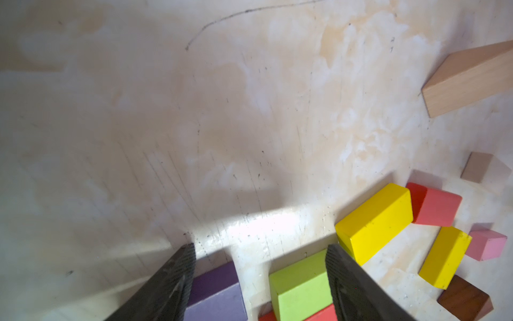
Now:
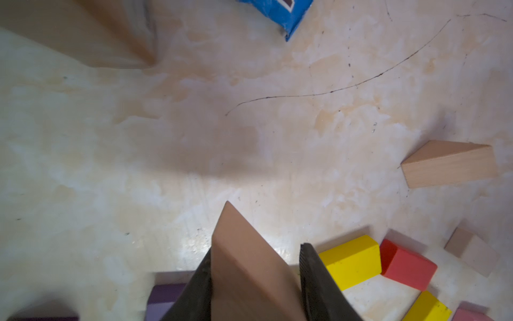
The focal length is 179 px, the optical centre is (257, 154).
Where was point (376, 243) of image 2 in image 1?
[406, 190]
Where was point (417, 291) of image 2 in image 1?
[438, 228]
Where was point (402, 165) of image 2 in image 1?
[423, 91]
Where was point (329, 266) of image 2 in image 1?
[361, 232]
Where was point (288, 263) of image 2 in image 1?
[311, 240]
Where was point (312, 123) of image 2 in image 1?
[317, 46]
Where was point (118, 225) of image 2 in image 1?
[48, 265]
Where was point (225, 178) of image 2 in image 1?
[208, 151]
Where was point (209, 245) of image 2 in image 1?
[206, 250]
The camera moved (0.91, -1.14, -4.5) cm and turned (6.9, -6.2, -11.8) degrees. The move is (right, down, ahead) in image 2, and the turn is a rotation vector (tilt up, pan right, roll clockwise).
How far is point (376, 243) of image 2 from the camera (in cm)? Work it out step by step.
Match in image 1: (406, 190)
Lens distortion: small, but non-square pixels can throw off triangulation
Estimated depth ≈ 16.2 cm
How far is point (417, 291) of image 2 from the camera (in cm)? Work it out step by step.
Match in image 1: (438, 228)
Lens distortion: small, but non-square pixels can throw off triangulation
Estimated depth ≈ 20.3 cm
